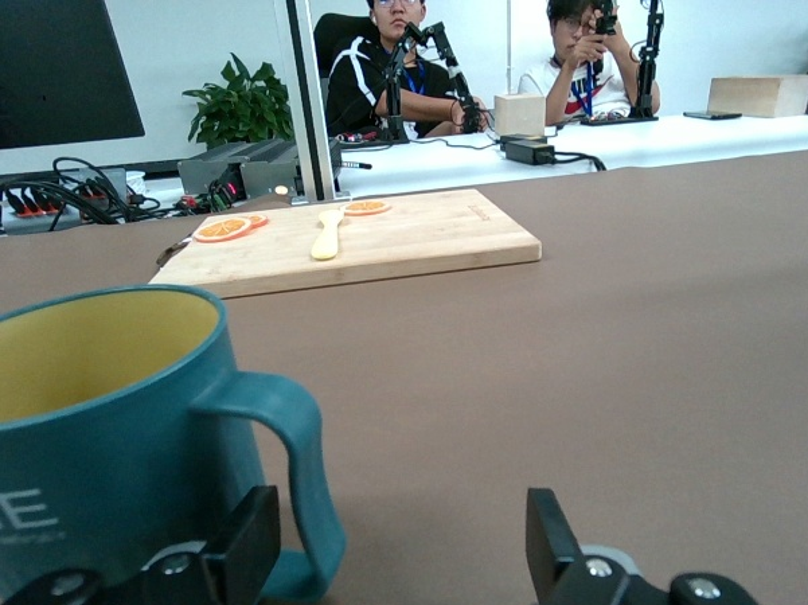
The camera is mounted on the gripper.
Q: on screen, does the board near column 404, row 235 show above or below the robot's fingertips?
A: The board near column 404, row 235 appears above the robot's fingertips in the photo.
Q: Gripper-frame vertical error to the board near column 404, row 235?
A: It's 12.0 centimetres up.
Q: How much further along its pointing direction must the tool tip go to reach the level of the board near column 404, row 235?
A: 34.3 centimetres.
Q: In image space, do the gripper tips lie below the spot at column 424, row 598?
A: No.
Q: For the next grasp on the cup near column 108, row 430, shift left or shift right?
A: I'd say left.
